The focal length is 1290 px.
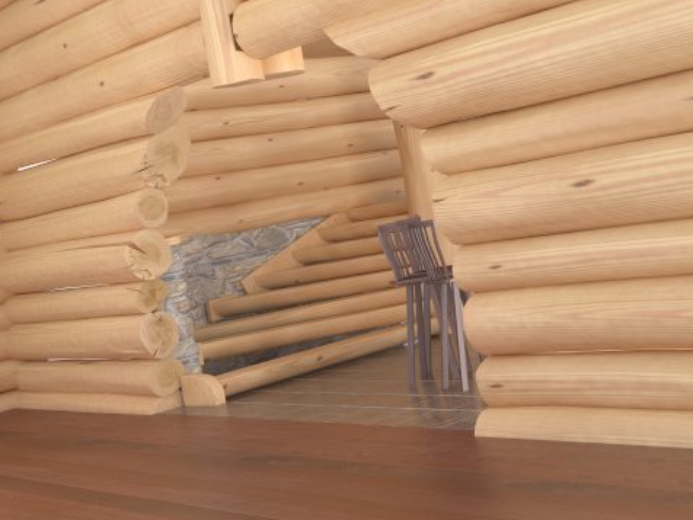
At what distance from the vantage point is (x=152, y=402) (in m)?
11.9

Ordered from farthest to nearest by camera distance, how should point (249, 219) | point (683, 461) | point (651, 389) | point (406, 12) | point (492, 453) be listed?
point (249, 219) → point (406, 12) → point (492, 453) → point (651, 389) → point (683, 461)

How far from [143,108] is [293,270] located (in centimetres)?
329

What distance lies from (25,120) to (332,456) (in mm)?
6226

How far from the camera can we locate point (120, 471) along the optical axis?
9.33 m

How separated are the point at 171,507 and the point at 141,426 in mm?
3513

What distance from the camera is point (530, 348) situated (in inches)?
306

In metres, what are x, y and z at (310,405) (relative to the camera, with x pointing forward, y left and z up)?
(10.58, 0.28, -1.16)

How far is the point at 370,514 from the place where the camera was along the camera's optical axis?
6682 mm

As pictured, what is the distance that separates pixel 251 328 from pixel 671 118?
7.12 m

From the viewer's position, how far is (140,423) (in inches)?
451

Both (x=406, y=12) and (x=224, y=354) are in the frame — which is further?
(x=224, y=354)

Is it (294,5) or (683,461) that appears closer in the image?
(683,461)

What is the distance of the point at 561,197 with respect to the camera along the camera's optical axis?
23.6ft

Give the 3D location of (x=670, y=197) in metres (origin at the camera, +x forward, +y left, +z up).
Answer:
(6.58, -1.68, 0.32)

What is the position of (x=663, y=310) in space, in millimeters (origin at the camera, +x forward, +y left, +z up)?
(6729, -1669, -275)

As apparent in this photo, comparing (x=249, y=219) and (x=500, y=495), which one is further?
(x=249, y=219)

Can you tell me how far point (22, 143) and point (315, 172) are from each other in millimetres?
3053

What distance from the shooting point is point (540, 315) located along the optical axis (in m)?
7.51

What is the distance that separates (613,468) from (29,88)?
27.9ft

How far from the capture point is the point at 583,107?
713cm

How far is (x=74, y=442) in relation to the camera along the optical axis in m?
11.1

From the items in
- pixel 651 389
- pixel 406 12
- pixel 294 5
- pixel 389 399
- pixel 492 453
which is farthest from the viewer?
pixel 389 399
